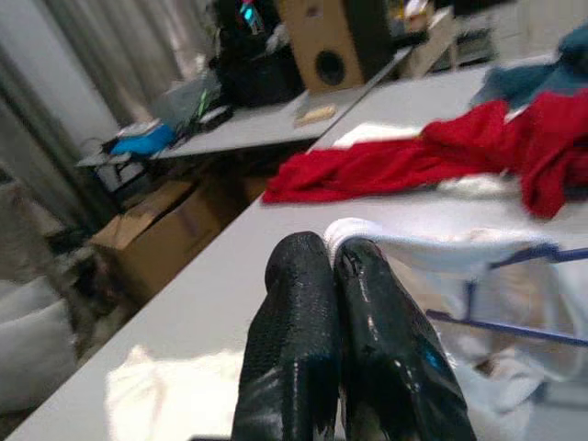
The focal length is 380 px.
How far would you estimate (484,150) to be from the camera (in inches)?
19.98

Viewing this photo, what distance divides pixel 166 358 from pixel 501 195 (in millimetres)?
480

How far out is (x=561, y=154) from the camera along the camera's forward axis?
1.382 feet

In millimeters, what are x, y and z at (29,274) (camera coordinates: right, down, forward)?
(-758, 141, 1070)

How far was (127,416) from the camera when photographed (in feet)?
1.333

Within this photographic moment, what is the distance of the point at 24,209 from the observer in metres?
1.028

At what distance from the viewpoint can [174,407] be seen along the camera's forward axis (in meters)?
0.395

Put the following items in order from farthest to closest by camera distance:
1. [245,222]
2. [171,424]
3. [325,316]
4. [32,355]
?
[32,355] → [245,222] → [171,424] → [325,316]

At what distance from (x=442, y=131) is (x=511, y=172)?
11.7 cm

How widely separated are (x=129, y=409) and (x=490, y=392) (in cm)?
36.3

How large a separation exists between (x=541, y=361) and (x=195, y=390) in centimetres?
32.7

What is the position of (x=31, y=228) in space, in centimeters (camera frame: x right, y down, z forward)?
(-73.8, 1.0, 104.8)

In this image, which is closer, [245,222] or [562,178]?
[562,178]

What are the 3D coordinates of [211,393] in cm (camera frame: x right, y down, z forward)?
(-8.8, 17.7, 39.3)

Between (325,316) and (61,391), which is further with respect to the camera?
(61,391)

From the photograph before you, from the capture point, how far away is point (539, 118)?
0.438 m

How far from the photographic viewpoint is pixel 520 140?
1.519 feet

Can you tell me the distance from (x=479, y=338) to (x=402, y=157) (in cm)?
36.0

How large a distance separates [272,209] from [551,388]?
504 mm

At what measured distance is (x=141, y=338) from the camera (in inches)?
20.80

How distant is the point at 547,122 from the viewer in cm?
43.1

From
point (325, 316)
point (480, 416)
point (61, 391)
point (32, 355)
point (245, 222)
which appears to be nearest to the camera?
point (325, 316)
